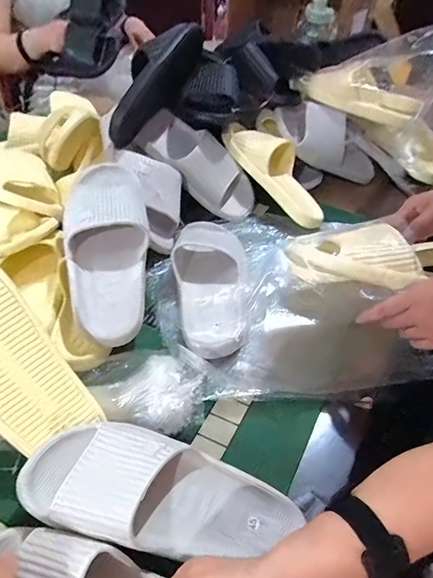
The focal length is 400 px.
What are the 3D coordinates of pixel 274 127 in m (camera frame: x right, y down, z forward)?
(0.123, -0.320, 0.869)

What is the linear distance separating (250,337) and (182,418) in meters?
0.161

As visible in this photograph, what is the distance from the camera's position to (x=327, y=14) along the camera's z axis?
1161 millimetres

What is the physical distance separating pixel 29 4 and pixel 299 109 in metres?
0.977

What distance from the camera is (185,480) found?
38.5 cm

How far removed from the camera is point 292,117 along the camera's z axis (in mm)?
802

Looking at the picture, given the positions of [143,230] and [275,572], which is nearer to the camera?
[275,572]

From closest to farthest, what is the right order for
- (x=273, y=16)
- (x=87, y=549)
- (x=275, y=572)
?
(x=275, y=572), (x=87, y=549), (x=273, y=16)

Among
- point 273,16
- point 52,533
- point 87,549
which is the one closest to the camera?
point 87,549

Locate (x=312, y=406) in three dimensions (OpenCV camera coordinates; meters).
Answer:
(0.121, 0.149, 0.482)

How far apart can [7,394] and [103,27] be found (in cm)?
103.2

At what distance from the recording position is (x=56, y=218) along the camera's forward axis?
648mm

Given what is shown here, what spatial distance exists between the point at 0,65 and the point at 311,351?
130.3cm

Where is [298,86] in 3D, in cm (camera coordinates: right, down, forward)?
(16.8, -39.1, 85.0)

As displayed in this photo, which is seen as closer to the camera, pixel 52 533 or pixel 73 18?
pixel 52 533

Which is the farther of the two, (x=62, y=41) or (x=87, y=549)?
(x=62, y=41)

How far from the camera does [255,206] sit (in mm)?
812

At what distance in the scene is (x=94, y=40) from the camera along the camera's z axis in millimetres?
1131

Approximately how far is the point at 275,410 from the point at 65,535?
0.265m

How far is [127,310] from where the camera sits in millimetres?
547

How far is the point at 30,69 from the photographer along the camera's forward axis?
132.5 cm

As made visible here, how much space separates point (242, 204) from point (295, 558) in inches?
25.17

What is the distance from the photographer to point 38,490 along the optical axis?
0.370 metres
